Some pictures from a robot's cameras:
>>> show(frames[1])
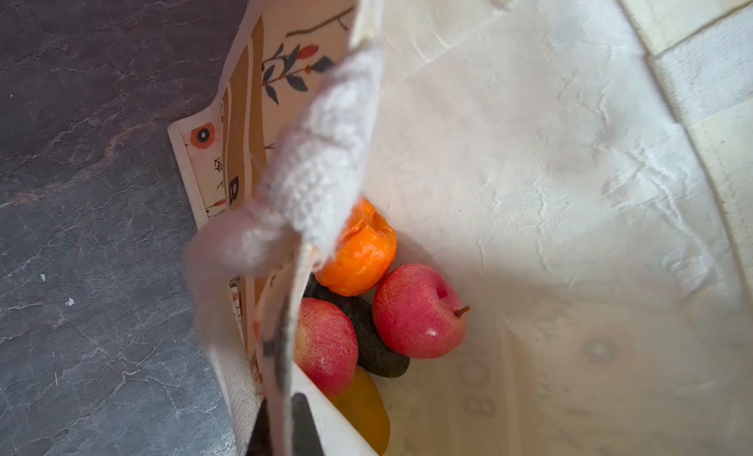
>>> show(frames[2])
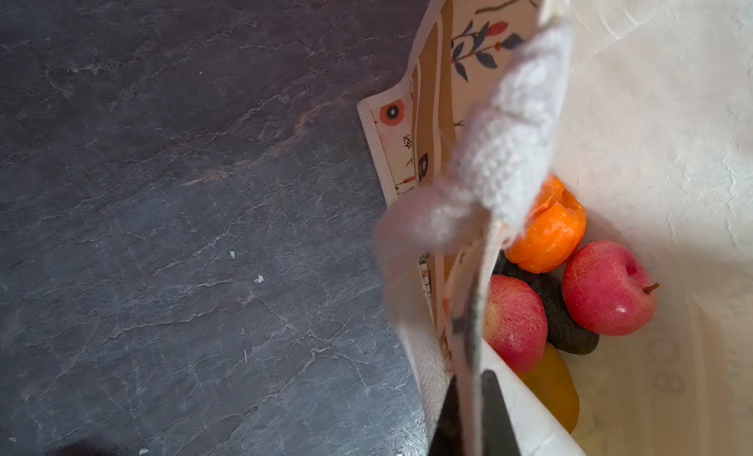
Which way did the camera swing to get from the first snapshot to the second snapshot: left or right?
Left.
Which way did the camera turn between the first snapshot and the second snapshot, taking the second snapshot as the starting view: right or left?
Right.
